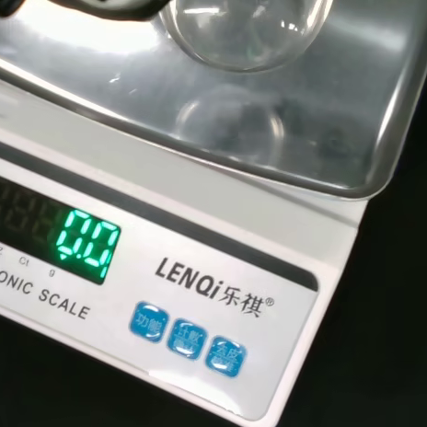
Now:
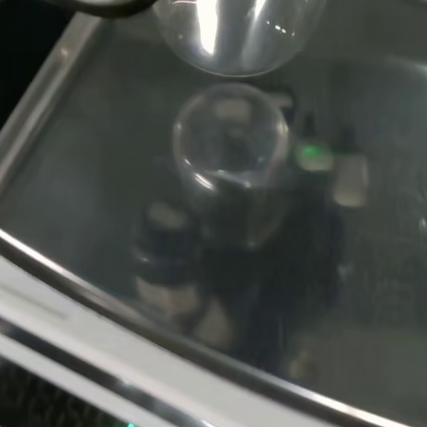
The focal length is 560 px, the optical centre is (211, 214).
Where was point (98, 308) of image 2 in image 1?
[33, 88]
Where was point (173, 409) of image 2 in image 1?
[108, 189]
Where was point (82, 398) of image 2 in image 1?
[27, 190]
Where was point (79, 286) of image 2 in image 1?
[15, 72]
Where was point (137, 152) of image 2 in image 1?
out of view
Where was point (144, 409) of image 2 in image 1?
[82, 193]
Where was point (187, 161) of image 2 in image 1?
out of view
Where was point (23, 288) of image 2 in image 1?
out of view
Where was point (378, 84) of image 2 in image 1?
out of view
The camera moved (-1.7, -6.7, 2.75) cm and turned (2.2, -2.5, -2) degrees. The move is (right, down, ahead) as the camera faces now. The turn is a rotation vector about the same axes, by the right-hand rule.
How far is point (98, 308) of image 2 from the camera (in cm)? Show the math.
Match in image 1: (33, 88)
Lens distortion: small
Corrected for the turn = (33, 88) rotated by (-2.2, 2.5, 2) degrees = (65, 106)
Parallax in y = 106 - 308 = -202 px
Pixels from centre = 106 - 214 = -108 px
Depth = (focal length * move down - pixels from centre * move ahead) / parallax = (560 * (-6.7) - (-108) * 2.75) / (-202) = (-3752 - (-297)) / (-202) = -3455 / (-202) = 17.1 cm
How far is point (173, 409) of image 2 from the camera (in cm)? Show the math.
Match in image 1: (108, 189)
Lens distortion: small
Corrected for the turn = (108, 189) rotated by (-2.2, 2.5, 2) degrees = (134, 207)
Parallax in y = 207 - 409 = -202 px
Pixels from centre = 207 - 214 = -7 px
Depth = (focal length * move down - pixels from centre * move ahead) / parallax = (560 * (-6.7) - (-7) * 2.75) / (-202) = (-3752 - (-19.25)) / (-202) = -3732.75 / (-202) = 18.5 cm
